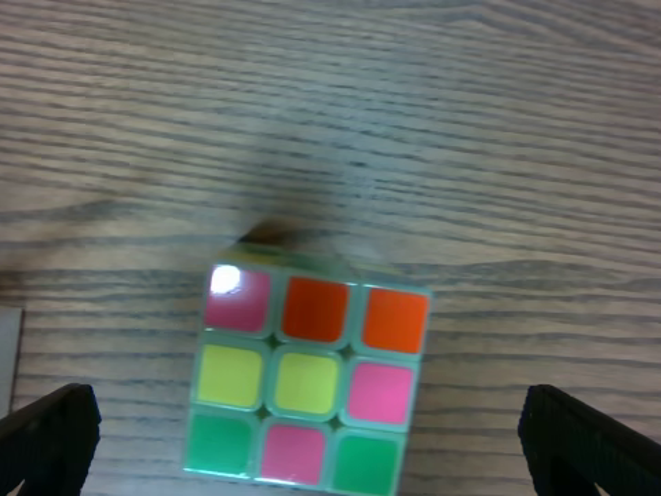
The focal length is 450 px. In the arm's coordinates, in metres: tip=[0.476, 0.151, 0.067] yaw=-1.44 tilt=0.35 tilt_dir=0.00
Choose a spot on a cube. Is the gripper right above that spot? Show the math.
Cube: at (316, 317)
Spot straight below the gripper: (298, 382)
Offset right in the image ≈ 0.004 m
Offset up in the image ≈ 0.017 m
Image right, in the arm's axes = (cos(yaw), sin(yaw)) = (cos(-1.44), sin(-1.44)) = (0.130, -0.991)
Image up, in the arm's axes = (-sin(yaw), cos(yaw)) = (0.991, 0.130)
Move = offset right × image right + offset up × image up = 0.004 × (0.130, -0.991) + 0.017 × (0.991, 0.130) = (0.017, -0.002) m
Goal = tip + move = (0.476, 0.151) + (0.017, -0.002) = (0.493, 0.149) m
Length of the move = √(0.017² + (-0.002)²) = 0.017 m
Lined up (within 0.02 m)? 0.017 < 0.02, so yes
